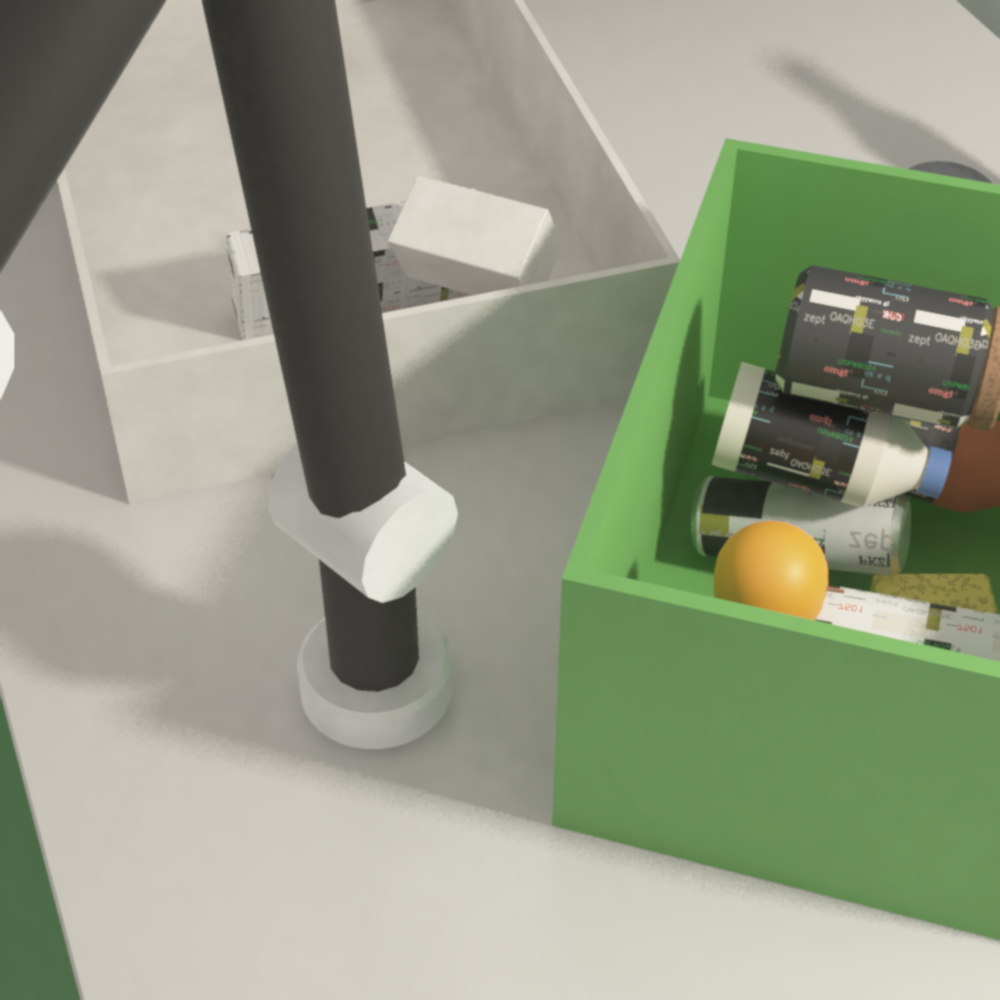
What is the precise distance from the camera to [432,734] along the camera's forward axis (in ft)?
3.573

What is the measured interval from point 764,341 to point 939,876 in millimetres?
428

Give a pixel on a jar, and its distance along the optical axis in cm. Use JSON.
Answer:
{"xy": [892, 349], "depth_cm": 100.9}

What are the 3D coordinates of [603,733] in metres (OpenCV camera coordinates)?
(0.057, 0.127, 0.964)

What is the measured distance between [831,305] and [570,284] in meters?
0.237

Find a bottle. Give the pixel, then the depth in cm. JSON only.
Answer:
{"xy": [823, 445], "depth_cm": 106.6}

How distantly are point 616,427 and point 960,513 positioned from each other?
0.249 m

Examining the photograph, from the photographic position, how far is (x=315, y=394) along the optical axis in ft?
2.900

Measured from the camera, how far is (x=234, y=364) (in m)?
1.166

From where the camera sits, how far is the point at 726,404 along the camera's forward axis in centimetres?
129.2

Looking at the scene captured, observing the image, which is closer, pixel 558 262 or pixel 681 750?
pixel 681 750

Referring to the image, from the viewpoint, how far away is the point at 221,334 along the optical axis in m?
1.345

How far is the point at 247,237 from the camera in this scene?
4.192 ft

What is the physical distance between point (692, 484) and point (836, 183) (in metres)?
0.231

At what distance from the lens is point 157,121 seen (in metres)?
1.543

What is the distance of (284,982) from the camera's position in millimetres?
972

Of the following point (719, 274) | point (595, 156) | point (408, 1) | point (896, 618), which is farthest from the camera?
point (408, 1)

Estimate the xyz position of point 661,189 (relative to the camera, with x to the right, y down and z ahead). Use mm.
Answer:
(135, -260, 1481)

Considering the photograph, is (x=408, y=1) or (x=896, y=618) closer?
(x=896, y=618)
